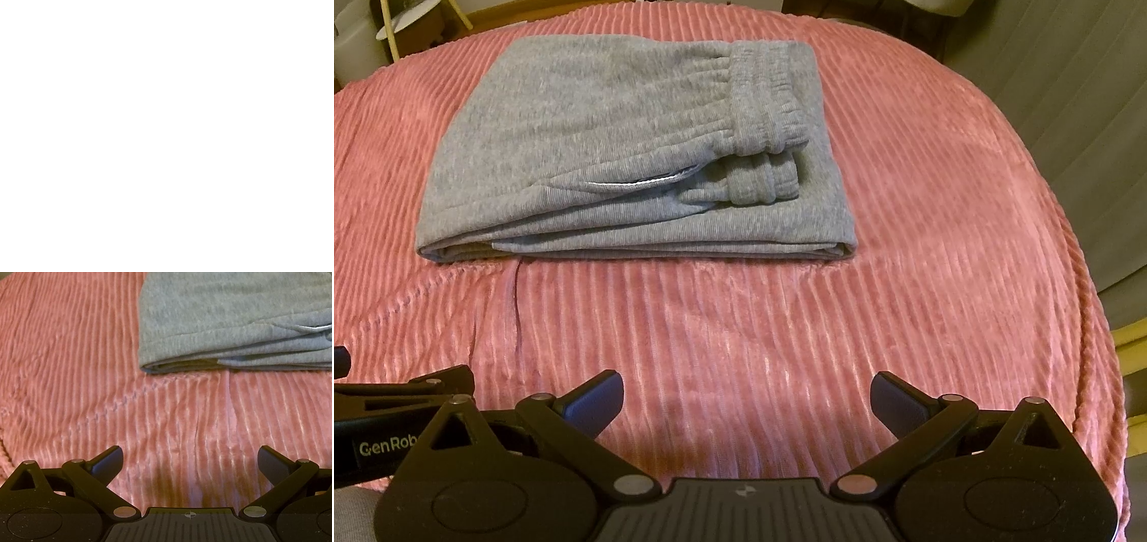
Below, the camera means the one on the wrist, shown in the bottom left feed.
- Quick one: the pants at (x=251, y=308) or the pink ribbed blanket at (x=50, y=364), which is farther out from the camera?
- Probably the pink ribbed blanket.
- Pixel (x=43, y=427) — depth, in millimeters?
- 281 mm or so.
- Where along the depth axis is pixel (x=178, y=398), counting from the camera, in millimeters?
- It's about 255 mm away.
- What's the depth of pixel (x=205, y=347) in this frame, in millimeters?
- About 215 mm from the camera.
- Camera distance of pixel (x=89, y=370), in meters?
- Maybe 0.294 m.
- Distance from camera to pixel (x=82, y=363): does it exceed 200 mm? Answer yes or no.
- Yes
